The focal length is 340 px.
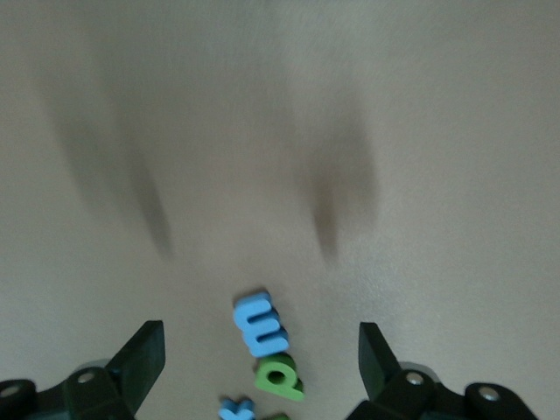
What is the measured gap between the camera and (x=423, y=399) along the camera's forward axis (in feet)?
0.313

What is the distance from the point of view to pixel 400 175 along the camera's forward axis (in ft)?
0.572

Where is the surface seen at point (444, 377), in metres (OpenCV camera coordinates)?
(0.102, 0.103, 0.211)

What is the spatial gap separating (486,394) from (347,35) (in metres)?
0.150

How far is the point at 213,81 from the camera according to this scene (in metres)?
0.165

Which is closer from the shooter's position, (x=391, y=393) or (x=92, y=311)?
(x=391, y=393)

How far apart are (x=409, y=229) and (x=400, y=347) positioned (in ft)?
0.252

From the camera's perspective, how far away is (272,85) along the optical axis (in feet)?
0.539

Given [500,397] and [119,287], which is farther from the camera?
[119,287]

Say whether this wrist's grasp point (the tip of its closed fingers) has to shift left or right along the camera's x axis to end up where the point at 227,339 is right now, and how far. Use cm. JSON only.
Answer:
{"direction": "left", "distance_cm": 2.4}

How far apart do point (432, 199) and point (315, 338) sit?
10.6 cm

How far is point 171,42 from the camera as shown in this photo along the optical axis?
0.161 meters

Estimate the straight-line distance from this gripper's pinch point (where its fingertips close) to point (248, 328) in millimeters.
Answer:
38

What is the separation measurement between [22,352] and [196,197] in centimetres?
16.5

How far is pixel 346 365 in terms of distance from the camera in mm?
212

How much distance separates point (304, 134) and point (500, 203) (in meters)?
0.108

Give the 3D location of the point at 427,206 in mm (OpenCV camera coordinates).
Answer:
(76, -4, 179)

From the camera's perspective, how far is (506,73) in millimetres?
158

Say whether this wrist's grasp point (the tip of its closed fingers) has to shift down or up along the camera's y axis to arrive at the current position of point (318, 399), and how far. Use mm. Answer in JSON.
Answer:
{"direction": "down", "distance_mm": 60}

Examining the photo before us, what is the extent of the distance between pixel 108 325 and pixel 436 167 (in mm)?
214

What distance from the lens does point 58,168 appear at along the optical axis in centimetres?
18.3

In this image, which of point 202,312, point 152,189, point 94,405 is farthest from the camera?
point 202,312

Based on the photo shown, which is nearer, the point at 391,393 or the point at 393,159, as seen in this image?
the point at 391,393

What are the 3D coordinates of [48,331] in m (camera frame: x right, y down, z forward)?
(-0.150, 0.075, 0.216)

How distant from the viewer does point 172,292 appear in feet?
0.664

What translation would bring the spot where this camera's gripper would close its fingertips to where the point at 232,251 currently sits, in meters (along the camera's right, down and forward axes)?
(-0.018, -0.041, 0.028)

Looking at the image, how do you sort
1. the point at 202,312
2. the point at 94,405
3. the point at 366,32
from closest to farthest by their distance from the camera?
the point at 94,405
the point at 366,32
the point at 202,312
